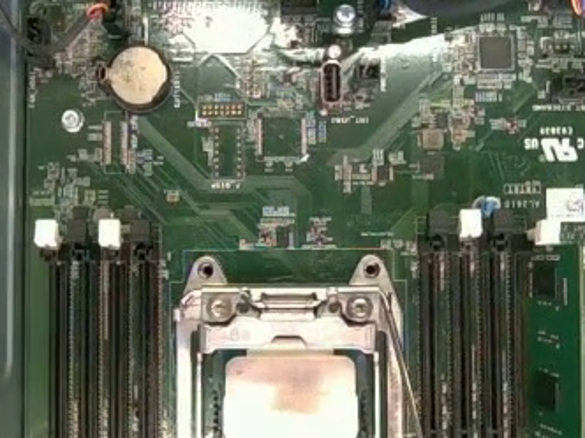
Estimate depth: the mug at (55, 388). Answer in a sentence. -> I can't find the mug in this picture.
camera to pixel (194, 356) distance pls
Answer in a sentence. -> The camera is 0.232 meters from pixel (194, 356).
Can you see the cpu cover? True or false? -> True.
How far is pixel (566, 342) from me, looking through this camera? Tell me briefly. -> 0.210 meters, roughly.
